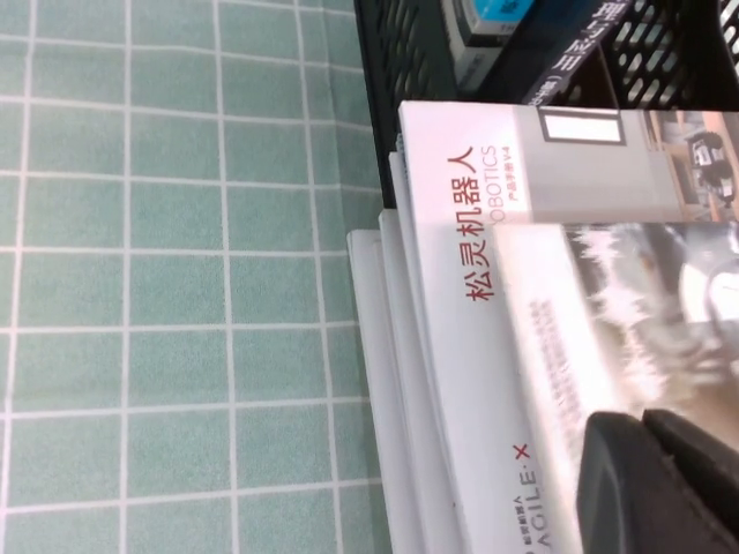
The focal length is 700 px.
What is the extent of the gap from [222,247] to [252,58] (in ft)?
0.425

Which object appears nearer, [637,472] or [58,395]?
[637,472]

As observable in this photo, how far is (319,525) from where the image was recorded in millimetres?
338

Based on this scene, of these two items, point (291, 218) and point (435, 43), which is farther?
point (291, 218)

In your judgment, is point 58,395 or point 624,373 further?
point 58,395

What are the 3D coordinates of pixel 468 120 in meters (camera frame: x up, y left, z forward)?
(0.073, -0.042, 0.311)

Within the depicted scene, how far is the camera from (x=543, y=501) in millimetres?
256

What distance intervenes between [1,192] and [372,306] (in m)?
0.196

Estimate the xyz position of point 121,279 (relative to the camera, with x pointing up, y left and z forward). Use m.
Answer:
(0.003, 0.126, 0.357)

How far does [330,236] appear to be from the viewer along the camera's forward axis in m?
0.399

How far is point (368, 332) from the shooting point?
1.193ft

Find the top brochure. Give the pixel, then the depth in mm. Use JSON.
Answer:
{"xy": [484, 230], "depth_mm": 293}

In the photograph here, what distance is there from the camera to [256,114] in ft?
1.365

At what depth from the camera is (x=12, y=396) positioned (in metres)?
0.322

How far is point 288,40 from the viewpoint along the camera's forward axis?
443mm

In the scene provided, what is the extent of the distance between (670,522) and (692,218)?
0.267 m

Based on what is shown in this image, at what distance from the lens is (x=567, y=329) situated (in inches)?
10.73

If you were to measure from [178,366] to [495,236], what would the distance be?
169 mm
